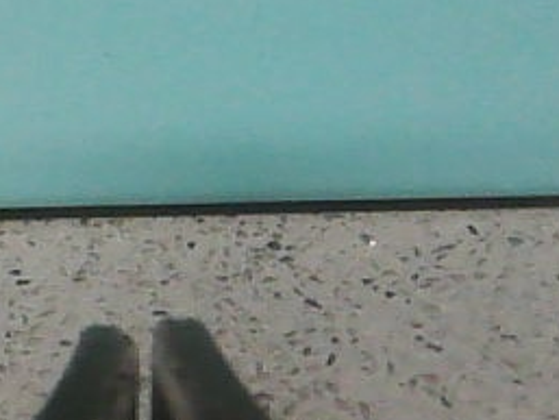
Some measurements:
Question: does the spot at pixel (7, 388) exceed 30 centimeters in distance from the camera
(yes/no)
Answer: no

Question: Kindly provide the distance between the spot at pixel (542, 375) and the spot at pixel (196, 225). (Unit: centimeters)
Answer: 6.9

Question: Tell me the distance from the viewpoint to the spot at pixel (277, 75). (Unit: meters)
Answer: 0.192

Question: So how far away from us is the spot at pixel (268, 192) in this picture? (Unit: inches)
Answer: 8.4

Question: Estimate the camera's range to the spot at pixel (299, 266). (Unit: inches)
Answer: 8.2

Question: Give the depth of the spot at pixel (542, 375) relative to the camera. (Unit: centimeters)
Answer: 19.1

